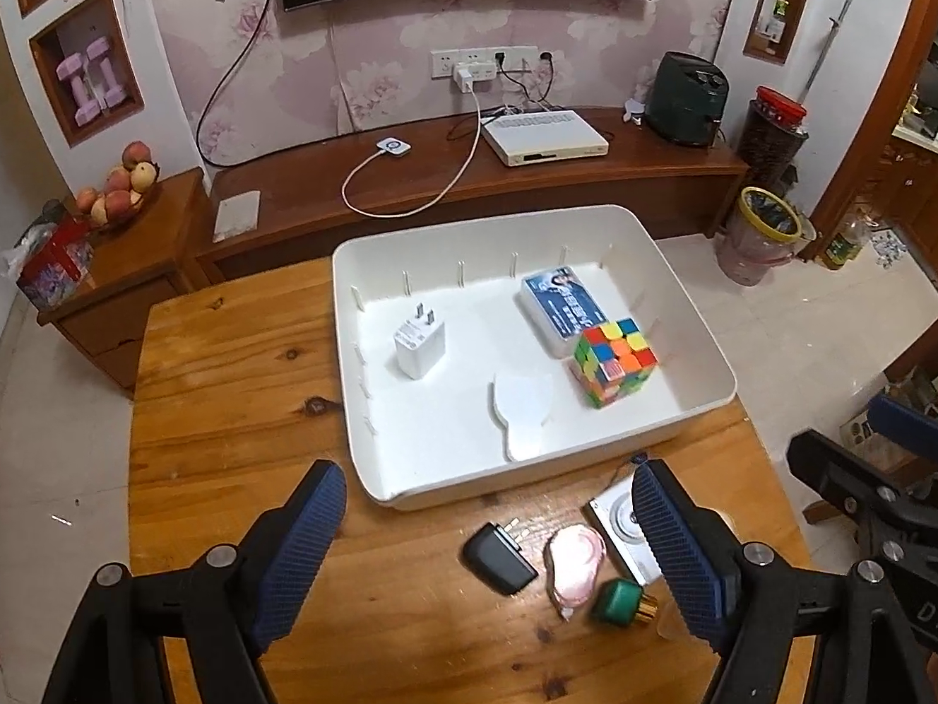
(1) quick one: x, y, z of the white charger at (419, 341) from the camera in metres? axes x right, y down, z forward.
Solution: [-0.055, -0.008, 0.359]
